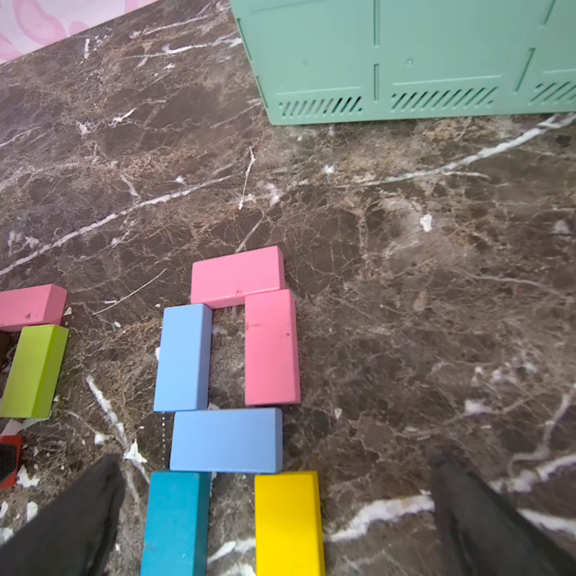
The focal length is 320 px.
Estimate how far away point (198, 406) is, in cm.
18.7
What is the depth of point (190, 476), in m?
0.172
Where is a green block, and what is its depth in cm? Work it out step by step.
Pixel: (27, 394)
Edges: (11, 367), (57, 378)
Apparent span = sqrt((57 - 11)^2 + (378 - 367)^2) = 47 px
Actual span: about 3.5 cm
Distance from the camera = focal length * actual span / apparent span = 320 * 3.5 / 47 = 23.8 cm
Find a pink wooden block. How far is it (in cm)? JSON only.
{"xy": [27, 306], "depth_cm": 24.9}
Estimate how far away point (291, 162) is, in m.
0.246
